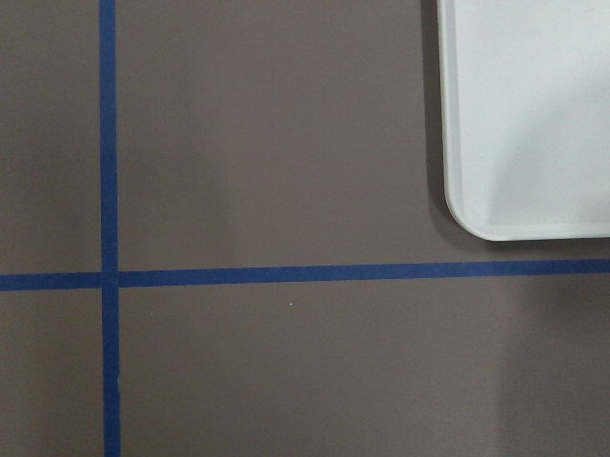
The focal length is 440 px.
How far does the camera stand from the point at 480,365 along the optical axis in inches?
11.65

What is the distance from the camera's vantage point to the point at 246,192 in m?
0.285

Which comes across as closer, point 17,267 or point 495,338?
point 17,267

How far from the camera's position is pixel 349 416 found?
287 mm

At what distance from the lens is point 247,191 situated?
28.5 centimetres

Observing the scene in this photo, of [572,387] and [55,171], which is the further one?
[572,387]

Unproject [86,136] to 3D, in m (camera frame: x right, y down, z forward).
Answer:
(-0.137, -0.059, 0.277)

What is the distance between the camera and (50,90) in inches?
10.85

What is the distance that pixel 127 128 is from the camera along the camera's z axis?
0.916 ft

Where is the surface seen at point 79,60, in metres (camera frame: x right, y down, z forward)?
(-0.142, -0.107, 0.278)

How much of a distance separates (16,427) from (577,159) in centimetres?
40.1

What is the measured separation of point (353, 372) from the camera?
0.945ft

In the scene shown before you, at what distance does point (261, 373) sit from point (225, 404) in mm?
29

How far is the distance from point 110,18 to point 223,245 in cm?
16.1

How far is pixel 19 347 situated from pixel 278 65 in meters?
0.240

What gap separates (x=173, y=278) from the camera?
0.279m

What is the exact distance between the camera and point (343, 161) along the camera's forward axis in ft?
0.956

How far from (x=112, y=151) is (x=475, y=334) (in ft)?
0.864

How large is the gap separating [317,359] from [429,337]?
7.5cm

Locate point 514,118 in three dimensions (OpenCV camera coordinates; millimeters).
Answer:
(142, -77, 300)
